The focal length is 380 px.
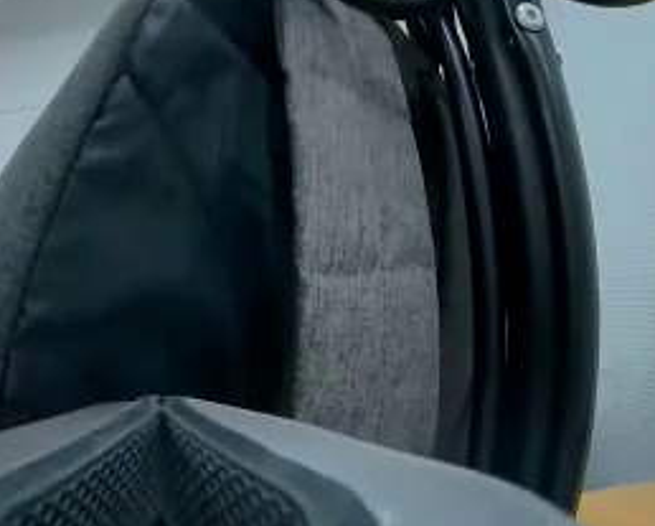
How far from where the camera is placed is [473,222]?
0.164 metres

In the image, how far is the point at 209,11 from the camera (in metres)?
0.103

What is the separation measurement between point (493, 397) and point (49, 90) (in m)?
1.955

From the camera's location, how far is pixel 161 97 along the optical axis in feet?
0.315

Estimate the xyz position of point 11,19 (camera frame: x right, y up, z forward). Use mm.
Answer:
(-1504, 1278, 1247)

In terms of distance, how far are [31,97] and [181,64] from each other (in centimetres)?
190.4

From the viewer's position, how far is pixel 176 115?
99 mm

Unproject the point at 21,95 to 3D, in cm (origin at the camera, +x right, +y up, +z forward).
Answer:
(-137.8, 80.2, 128.6)

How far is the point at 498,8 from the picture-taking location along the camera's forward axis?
137mm

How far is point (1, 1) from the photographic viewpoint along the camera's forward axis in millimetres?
1214

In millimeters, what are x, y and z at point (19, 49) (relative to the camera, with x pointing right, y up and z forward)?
(-1430, 1073, 1272)

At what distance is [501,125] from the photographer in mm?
148

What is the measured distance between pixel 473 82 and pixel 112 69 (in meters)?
0.143

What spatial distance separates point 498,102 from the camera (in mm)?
147

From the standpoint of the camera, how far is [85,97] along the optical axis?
84mm
